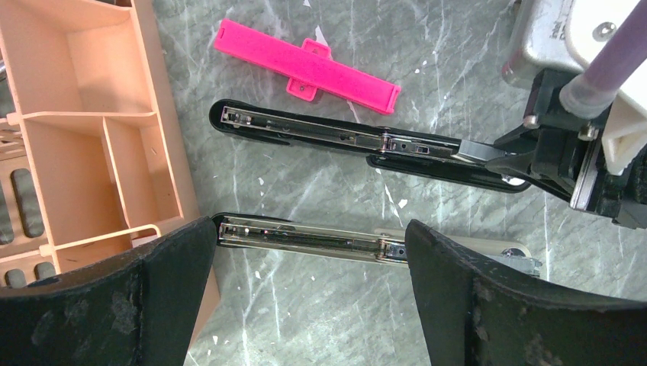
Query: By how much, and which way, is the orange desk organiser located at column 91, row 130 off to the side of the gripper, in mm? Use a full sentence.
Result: The side-to-side move that centers the gripper on the orange desk organiser located at column 91, row 130 is 165 mm to the left.
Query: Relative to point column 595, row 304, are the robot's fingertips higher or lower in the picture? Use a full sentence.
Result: The robot's fingertips are higher in the picture.
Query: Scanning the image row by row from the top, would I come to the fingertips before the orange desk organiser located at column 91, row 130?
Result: No.
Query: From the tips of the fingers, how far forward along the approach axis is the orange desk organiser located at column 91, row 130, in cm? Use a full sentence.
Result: The orange desk organiser located at column 91, row 130 lies ahead of the gripper tips, along the gripper axis, by 10.0 cm.
